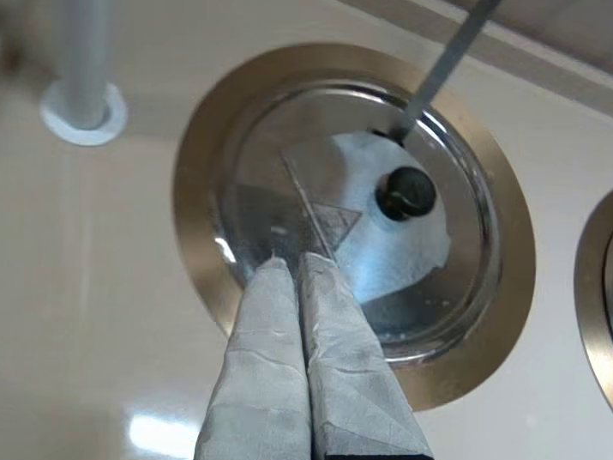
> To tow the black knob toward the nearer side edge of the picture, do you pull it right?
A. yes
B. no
A. yes
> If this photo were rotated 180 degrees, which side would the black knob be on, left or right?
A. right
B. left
B. left
